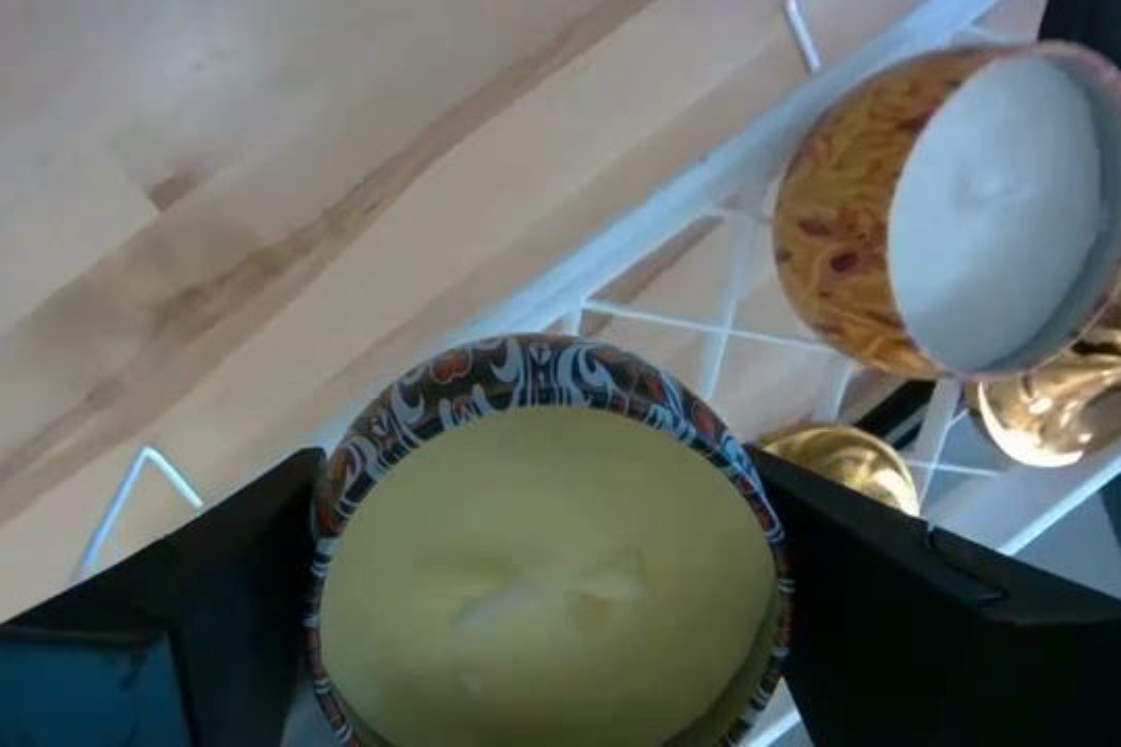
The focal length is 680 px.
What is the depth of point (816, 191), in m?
0.12
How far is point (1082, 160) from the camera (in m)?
0.12
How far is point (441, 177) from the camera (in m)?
0.27
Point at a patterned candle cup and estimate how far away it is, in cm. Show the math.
Pixel: (542, 550)
Opposite edges: (316, 540), (783, 540)
Apparent span = 783 - 316 = 467 px
Actual span ≈ 5.7 cm
Depth = focal length × actual span / apparent span = 680 × 5.7 / 467 = 8.3 cm
